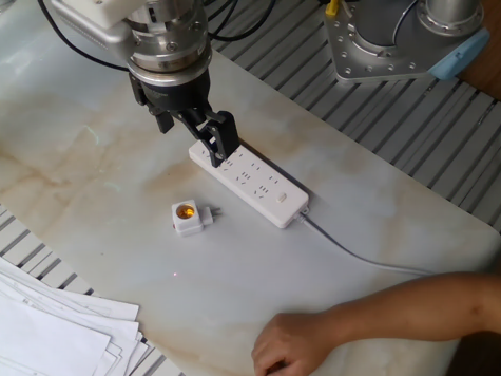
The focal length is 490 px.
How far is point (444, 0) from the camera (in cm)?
78.1
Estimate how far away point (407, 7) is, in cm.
89.3
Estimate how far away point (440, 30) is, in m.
0.828
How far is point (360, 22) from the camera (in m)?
0.988
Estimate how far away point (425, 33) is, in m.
0.852
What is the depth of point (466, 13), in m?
0.792
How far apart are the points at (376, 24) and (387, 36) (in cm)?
3.3
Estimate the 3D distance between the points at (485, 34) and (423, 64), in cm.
11.6
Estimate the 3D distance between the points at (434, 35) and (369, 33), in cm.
16.9
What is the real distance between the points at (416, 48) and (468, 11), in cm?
12.6
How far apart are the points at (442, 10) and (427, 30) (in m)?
0.049
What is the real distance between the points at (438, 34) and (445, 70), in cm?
7.0
